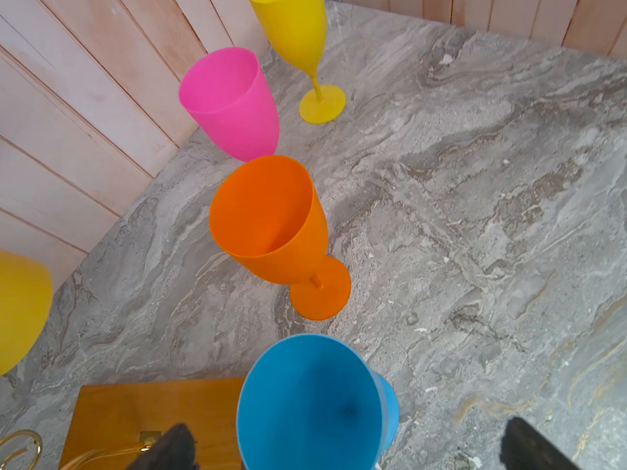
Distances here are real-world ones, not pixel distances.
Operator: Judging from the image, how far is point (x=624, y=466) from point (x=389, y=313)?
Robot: The distance is about 227 mm.
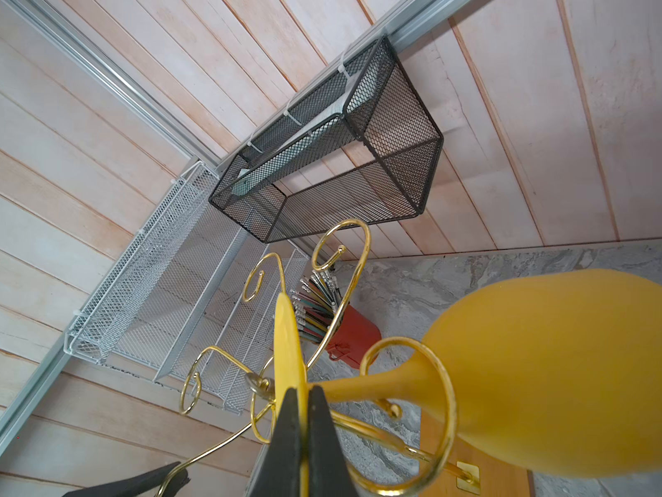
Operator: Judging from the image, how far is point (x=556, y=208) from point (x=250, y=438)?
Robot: The distance is about 723 mm.
